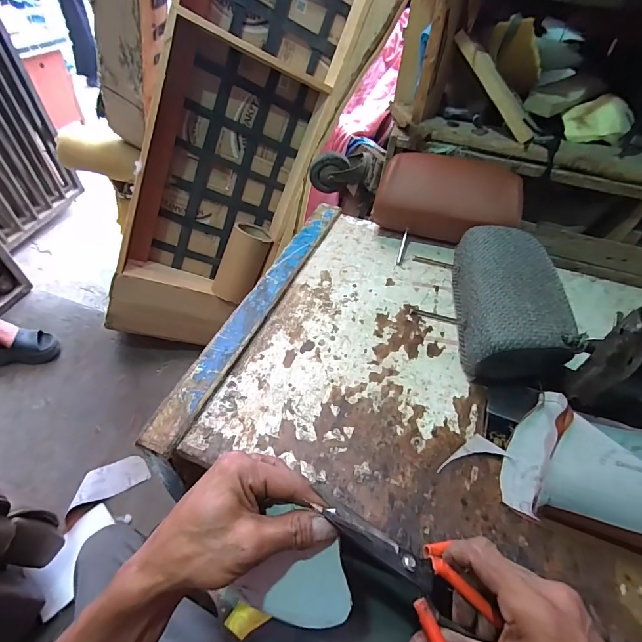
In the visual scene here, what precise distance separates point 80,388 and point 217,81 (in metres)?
1.057

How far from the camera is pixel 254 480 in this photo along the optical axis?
0.874 feet

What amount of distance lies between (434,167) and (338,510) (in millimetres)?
597

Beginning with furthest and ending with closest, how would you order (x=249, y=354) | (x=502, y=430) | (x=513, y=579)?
1. (x=249, y=354)
2. (x=502, y=430)
3. (x=513, y=579)

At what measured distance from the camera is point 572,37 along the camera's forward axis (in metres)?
0.616

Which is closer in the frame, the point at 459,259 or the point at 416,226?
the point at 459,259

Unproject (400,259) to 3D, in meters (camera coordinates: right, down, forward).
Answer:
(0.149, -0.116, 0.715)

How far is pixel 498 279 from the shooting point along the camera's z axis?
1.762 feet

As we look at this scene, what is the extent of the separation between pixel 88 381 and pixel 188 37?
1.086 m

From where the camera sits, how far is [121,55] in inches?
41.25

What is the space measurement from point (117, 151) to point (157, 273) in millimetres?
503

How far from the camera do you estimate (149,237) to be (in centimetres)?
121.9

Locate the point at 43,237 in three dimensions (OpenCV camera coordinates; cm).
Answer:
(-143.0, -43.2, 195.8)

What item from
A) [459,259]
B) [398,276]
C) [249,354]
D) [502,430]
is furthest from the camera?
[398,276]

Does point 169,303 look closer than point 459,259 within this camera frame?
No

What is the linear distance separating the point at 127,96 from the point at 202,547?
50.94 inches

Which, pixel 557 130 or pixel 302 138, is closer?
pixel 557 130

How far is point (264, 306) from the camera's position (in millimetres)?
619

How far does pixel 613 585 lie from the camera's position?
391 mm

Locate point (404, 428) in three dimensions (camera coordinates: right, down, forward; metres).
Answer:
(0.108, 0.141, 0.495)

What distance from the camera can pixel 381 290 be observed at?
2.194 feet

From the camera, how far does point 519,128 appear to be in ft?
2.233

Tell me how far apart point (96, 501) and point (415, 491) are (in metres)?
0.976
